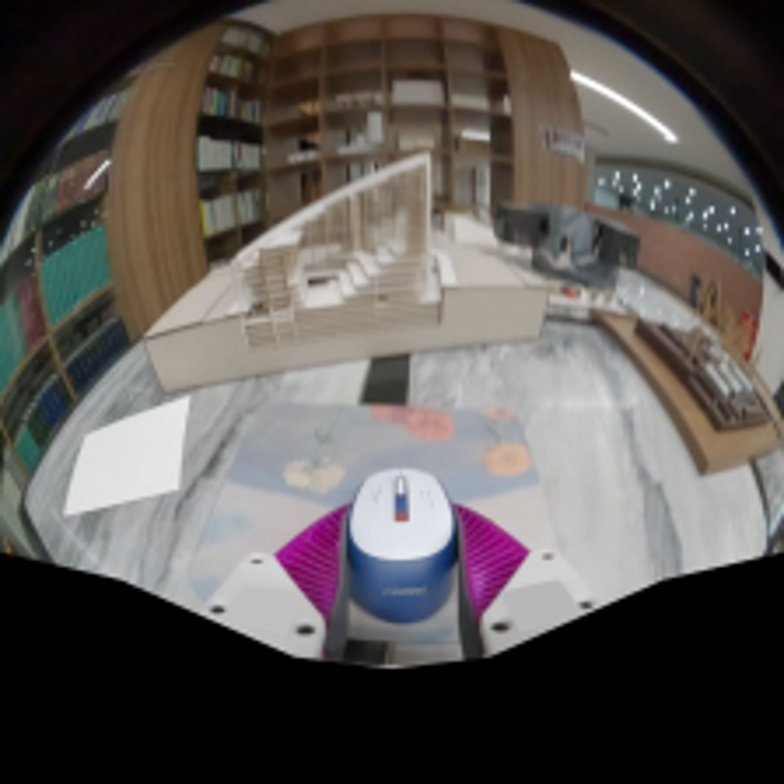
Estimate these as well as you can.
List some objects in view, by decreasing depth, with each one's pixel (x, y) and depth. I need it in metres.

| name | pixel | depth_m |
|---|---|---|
| white architectural model | [358, 257] | 0.378 |
| floral desk mat | [292, 467] | 0.241 |

